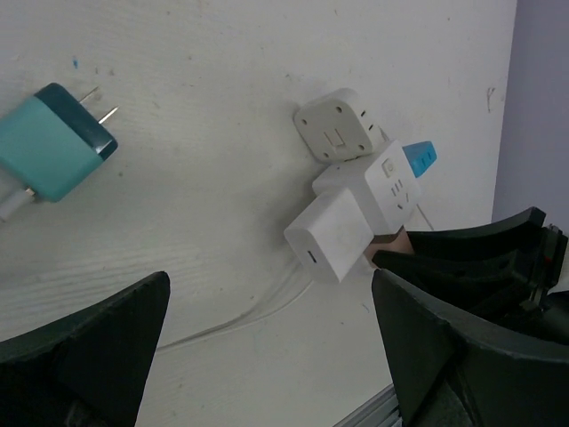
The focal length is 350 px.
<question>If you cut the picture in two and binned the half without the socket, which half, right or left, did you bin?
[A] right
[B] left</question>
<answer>[B]</answer>
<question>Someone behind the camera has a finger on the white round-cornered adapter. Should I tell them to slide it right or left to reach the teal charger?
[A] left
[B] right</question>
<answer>[A]</answer>
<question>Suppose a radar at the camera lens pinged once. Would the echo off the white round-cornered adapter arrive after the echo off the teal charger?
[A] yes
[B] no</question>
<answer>[A]</answer>
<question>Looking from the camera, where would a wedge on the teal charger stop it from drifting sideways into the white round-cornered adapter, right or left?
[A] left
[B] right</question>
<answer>[B]</answer>
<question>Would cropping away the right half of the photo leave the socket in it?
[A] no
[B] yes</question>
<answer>[A]</answer>
